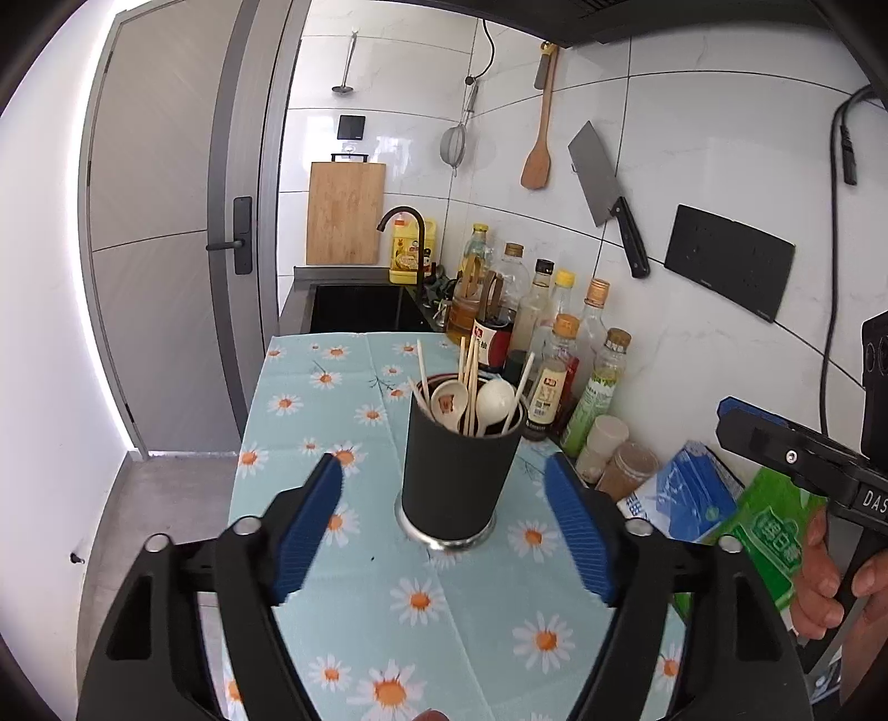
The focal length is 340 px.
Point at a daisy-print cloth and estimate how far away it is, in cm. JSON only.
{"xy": [393, 629], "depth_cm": 25.0}
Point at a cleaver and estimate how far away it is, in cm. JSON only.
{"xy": [605, 198], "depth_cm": 44.2}
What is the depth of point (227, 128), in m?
0.758
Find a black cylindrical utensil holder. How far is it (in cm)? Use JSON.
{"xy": [454, 476], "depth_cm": 29.0}
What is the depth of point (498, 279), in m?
0.629
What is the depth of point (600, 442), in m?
0.416
